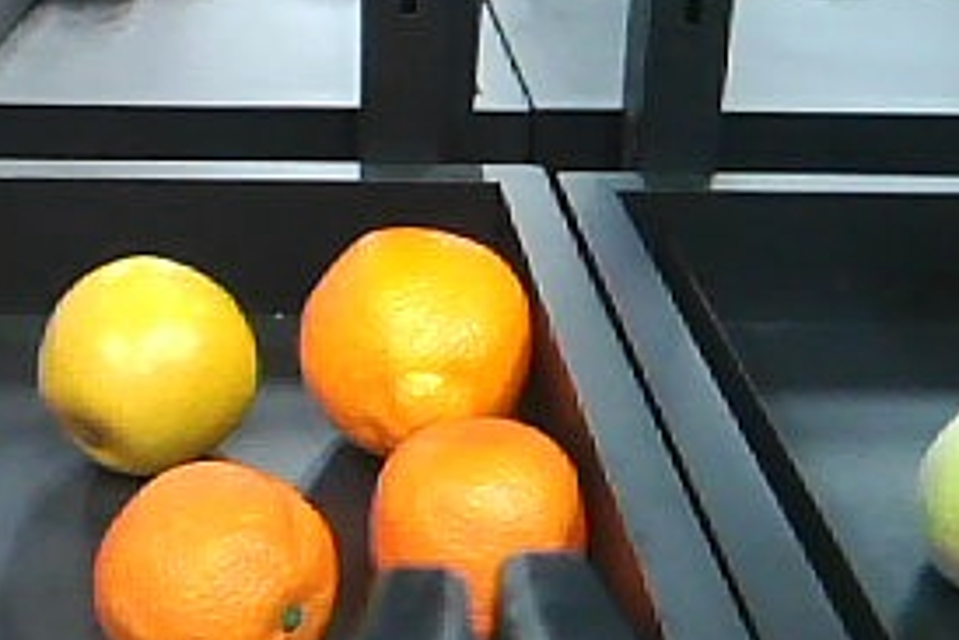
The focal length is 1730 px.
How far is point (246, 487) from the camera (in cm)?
54.2
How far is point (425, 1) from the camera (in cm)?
80.4
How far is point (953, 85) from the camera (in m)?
1.206
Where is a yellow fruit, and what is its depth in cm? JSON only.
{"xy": [145, 344], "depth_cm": 63.9}
